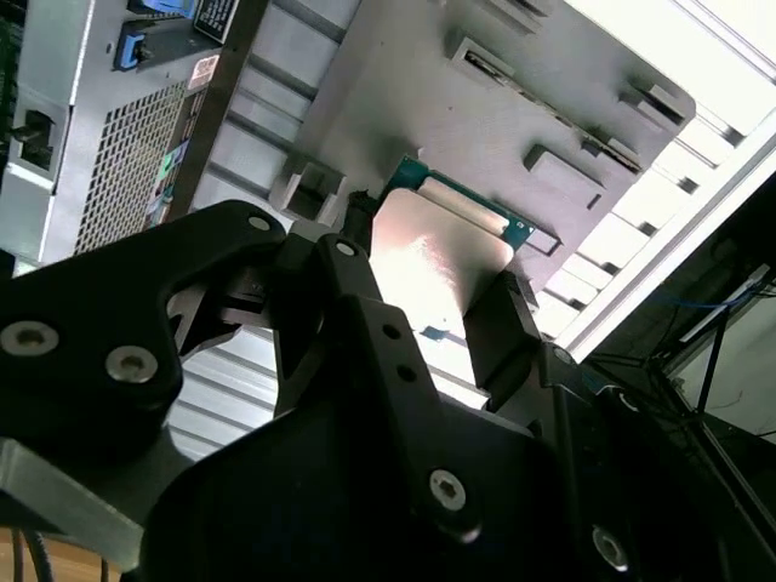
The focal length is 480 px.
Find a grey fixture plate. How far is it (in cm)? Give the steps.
Position in the image: (394, 97)
Edge pixels: (346, 37), (626, 188)
Apparent span = sqrt((626 - 346)^2 + (188 - 37)^2) = 318 px
Real span ≈ 21.5 cm
Depth = focal length * real span / apparent span = 480 * 21.5 / 318 = 32.5 cm
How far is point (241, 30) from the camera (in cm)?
27.6
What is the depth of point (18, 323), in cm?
6.3
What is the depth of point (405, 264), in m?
0.146
